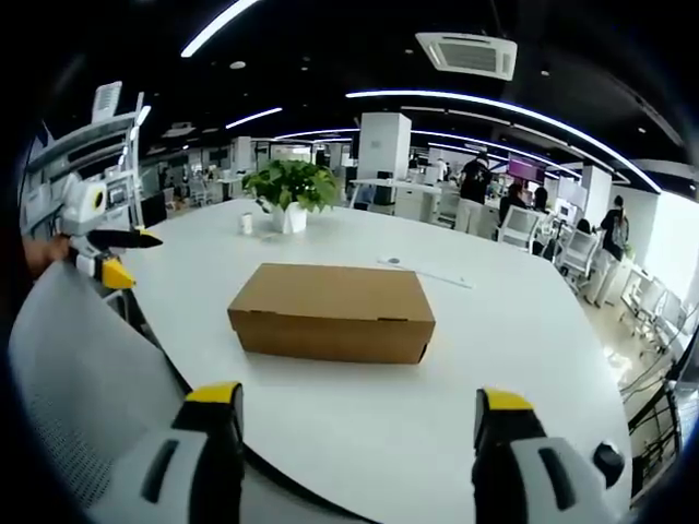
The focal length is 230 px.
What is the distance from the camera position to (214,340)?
1.132ft

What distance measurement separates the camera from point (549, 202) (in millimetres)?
3341

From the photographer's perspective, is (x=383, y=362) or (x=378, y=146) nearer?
(x=383, y=362)

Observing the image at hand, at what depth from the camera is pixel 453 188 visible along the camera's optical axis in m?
2.845

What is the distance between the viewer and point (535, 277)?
2.177 ft

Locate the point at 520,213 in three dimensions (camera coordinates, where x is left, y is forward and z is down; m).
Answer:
(-1.816, 2.049, -0.749)

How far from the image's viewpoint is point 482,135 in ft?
15.831

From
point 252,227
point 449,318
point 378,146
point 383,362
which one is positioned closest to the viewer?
point 383,362

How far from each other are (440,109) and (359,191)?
9.557 feet

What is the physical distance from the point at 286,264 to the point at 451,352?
13.32 inches

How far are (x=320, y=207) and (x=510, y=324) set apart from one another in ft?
2.557

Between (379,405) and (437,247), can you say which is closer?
(379,405)

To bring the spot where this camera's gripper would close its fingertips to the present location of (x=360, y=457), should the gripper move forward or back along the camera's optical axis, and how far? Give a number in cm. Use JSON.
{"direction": "forward", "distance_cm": 7.5}

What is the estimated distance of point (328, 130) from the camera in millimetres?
5388

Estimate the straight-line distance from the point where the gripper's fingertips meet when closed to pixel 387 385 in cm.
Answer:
19.9

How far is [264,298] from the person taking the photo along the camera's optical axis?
1.049 ft

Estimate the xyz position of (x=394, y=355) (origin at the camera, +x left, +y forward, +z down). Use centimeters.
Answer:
(-5.4, 32.9, 11.3)

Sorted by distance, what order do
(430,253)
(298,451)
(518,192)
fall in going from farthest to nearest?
(518,192)
(430,253)
(298,451)

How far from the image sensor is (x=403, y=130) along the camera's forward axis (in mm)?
4924

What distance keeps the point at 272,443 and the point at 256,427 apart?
3.2cm

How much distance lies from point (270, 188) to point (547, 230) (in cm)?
367.0

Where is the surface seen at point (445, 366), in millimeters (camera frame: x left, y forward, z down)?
(-138, 334, 139)

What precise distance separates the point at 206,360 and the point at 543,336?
2.200 ft

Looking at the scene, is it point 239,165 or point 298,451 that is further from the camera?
point 239,165

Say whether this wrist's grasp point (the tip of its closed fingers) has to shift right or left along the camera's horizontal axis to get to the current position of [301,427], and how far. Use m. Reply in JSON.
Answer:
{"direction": "left", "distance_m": 0.080}

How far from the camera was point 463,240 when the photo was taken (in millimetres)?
957

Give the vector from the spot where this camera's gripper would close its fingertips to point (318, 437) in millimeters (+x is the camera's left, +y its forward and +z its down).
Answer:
(59, 96, 131)
